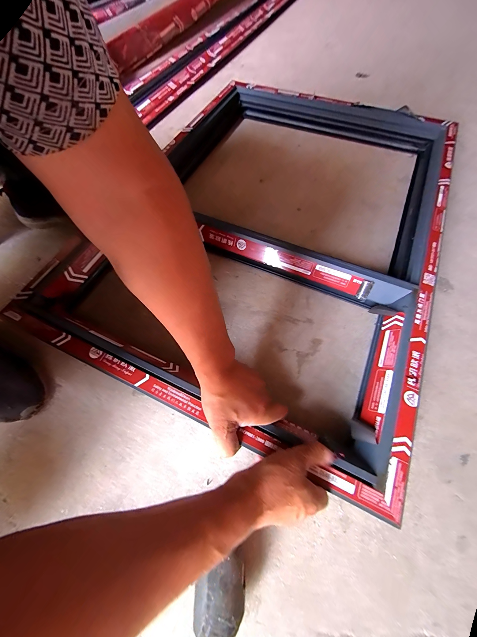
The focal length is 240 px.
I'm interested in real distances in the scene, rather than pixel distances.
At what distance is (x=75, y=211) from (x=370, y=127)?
34.41 inches

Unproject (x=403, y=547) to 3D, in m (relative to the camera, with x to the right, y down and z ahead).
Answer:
(0.232, 0.320, 0.331)

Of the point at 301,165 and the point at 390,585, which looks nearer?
the point at 390,585

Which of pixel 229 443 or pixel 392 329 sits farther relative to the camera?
pixel 392 329

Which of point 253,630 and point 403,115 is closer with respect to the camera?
point 253,630

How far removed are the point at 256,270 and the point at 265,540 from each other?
1.557 ft

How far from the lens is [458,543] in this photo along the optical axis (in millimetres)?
330

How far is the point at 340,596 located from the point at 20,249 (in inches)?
35.64

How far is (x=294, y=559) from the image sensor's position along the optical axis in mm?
337

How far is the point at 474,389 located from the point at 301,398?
0.310 meters

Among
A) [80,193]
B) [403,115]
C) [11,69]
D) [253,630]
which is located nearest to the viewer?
[11,69]

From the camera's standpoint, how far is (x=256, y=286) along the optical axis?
0.535 m

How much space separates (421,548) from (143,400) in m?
0.477

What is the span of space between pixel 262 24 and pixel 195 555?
1.789m

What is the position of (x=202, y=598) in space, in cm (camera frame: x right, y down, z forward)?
(-4.0, 32.2, 28.6)

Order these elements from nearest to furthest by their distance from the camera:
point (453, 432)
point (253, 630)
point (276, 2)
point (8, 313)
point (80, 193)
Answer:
1. point (80, 193)
2. point (253, 630)
3. point (453, 432)
4. point (8, 313)
5. point (276, 2)

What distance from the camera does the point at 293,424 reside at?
0.368 meters

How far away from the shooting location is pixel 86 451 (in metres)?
0.414

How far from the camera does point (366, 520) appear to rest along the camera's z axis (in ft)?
1.145

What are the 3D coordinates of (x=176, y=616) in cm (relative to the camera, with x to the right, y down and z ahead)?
(-7.9, 38.5, 32.2)

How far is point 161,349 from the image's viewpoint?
0.501m

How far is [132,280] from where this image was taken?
0.244 metres

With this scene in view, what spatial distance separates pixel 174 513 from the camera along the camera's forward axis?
0.708 feet
